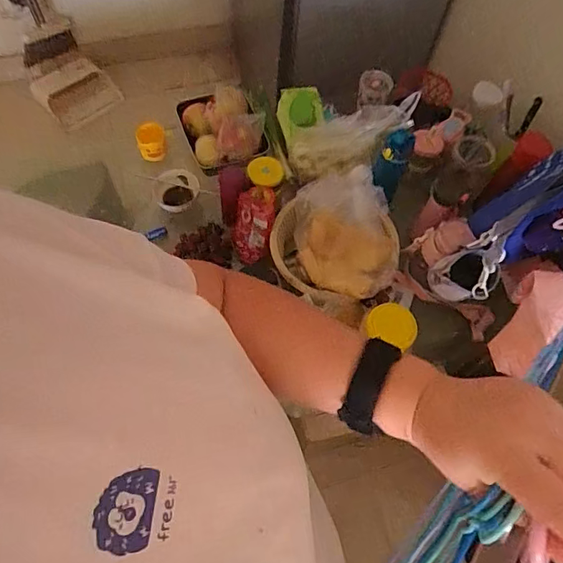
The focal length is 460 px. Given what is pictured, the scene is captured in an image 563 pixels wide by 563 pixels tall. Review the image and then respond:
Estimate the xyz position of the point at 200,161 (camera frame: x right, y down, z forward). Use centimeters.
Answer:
(-21.0, -30.9, 118.3)

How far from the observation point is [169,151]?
1.227 meters

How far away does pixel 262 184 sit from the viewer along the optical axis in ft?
3.447

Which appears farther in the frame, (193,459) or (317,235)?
(317,235)

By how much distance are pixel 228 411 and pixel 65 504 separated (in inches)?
3.76

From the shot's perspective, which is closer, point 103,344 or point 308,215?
point 103,344

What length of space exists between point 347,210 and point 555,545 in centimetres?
79.6

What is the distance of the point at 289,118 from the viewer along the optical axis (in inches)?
50.05

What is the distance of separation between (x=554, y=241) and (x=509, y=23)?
1170mm

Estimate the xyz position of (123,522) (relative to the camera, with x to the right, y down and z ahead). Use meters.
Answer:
(-0.066, 0.100, 0.190)

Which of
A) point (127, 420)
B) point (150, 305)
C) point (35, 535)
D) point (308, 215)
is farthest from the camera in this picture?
point (308, 215)

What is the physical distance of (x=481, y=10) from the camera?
144.0 centimetres

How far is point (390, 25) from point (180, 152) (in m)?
0.822

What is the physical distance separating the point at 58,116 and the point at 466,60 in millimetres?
1517

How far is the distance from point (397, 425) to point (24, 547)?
240 mm

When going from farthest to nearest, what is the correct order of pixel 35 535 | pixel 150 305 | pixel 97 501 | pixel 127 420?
pixel 150 305
pixel 127 420
pixel 97 501
pixel 35 535

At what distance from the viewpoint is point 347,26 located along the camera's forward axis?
58.99 inches

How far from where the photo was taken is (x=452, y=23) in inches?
59.24

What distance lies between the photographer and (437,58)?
1659 mm

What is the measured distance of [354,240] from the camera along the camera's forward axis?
997 mm

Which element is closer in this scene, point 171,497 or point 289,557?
point 171,497

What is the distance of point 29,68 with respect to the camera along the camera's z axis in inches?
64.18

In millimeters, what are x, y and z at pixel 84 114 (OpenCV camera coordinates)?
(-731, -618, 1703)
